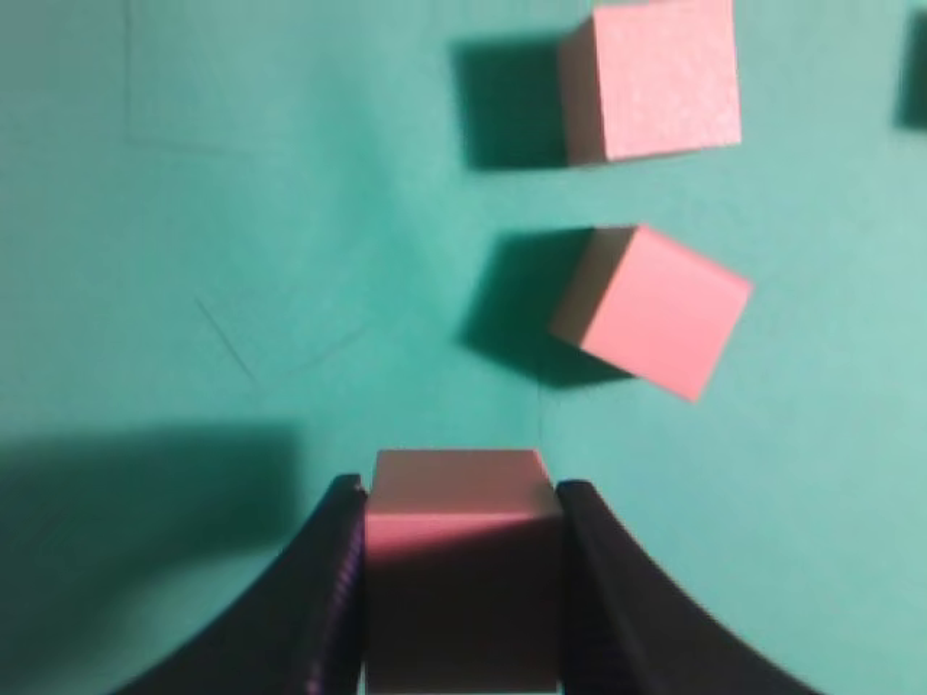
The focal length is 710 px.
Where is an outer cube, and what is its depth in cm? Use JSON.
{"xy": [461, 521], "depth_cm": 10.3}
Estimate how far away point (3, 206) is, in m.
0.163
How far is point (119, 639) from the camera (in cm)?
7.9
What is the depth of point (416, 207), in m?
0.176
